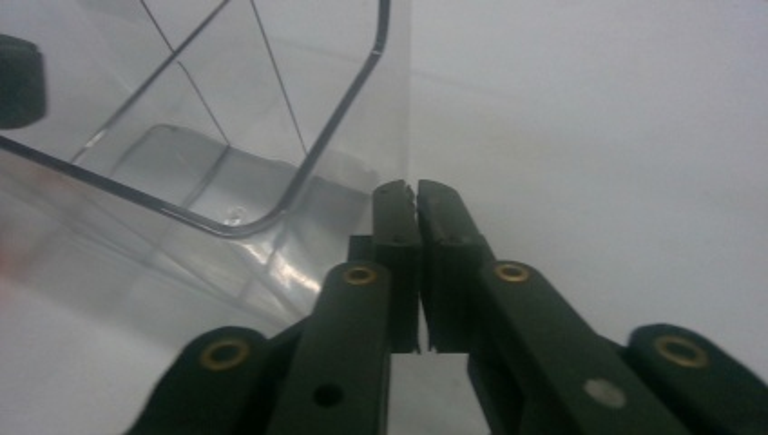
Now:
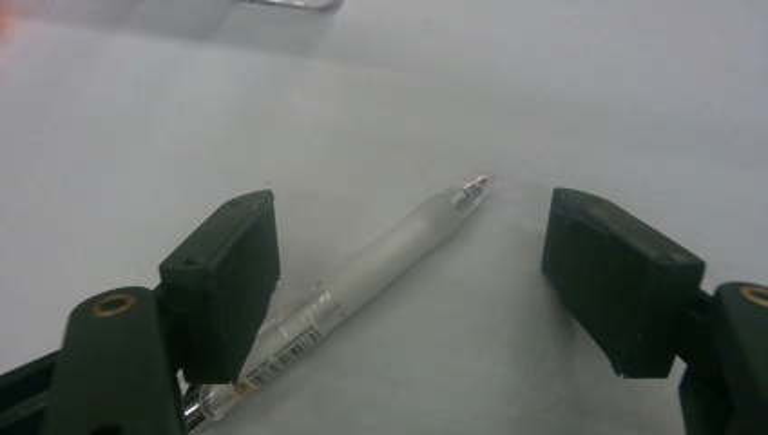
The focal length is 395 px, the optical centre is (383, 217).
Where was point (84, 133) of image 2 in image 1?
out of view
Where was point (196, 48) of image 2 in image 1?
hidden
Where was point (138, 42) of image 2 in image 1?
[123, 345]
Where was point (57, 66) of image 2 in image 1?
[28, 367]
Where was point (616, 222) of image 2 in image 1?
on the gripper
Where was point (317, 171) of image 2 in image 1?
out of view
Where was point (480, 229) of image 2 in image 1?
out of view
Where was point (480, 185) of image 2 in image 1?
out of view
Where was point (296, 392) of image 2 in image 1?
out of view
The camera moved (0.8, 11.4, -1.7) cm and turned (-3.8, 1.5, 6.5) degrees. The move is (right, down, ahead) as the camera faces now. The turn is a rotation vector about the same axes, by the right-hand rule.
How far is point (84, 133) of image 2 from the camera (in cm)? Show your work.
In image 1: out of view, so can't triangulate
Estimated depth ~ 13.5 cm
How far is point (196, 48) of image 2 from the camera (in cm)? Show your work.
In image 1: hidden, so can't triangulate
Estimated depth ~ 14.9 cm
